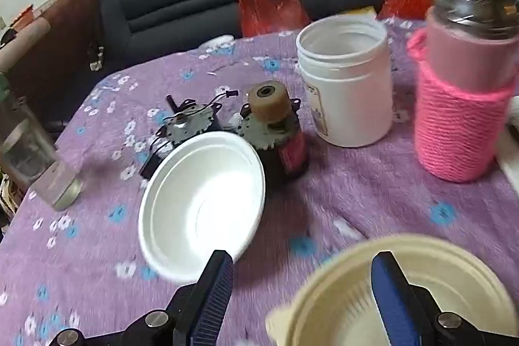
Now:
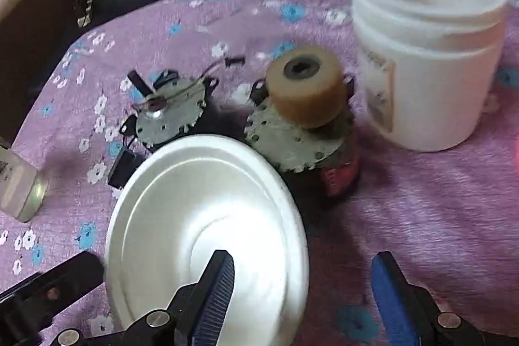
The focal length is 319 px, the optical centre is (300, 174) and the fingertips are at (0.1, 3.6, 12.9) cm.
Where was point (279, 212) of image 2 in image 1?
[255, 172]
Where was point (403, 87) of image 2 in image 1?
[326, 103]
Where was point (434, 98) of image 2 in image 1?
[346, 108]
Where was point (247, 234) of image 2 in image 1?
[235, 195]
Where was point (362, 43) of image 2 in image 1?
[304, 80]
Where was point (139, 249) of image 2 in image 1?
[162, 214]
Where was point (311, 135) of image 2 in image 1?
[273, 130]
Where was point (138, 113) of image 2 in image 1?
[168, 125]
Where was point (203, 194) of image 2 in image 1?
[208, 170]
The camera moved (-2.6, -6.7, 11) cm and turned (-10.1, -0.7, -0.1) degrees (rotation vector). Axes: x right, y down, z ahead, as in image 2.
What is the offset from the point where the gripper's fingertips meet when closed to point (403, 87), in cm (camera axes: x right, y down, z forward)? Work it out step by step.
In image 1: (326, 103)
Lens distortion: too large to triangulate
Depth ≈ 15.2 cm
Right of the camera ≈ 5.2 cm
Down from the camera ≈ -4.4 cm
From the fingertips = (right, down, depth) − fingertips = (5.2, -4.4, 15.2) − (0.1, 3.6, 12.9) = (5.1, -8.0, 2.3) cm
Between the fingers? no
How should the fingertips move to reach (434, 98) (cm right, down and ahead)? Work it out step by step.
In image 1: (346, 108)
Lens distortion: too large to triangulate
Depth ≈ 15.2 cm
Right of the camera ≈ 7.0 cm
Down from the camera ≈ -3.9 cm
From the fingertips = (right, down, depth) − fingertips = (7.0, -3.9, 15.2) − (0.1, 3.6, 12.9) = (6.9, -7.5, 2.3) cm
Between the fingers? no
